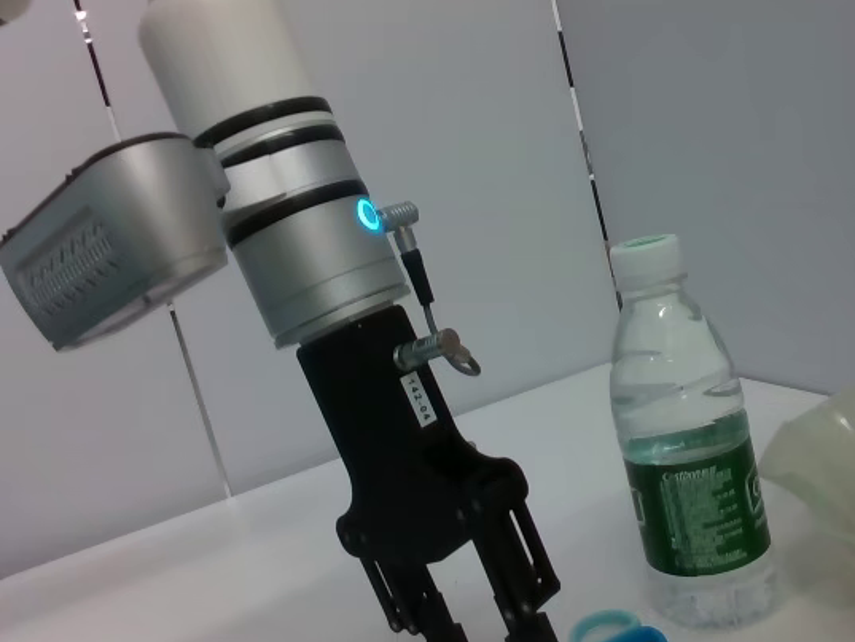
width of the bottle?
A) 6 centimetres
B) 8 centimetres
C) 12 centimetres
D) 4 centimetres
A
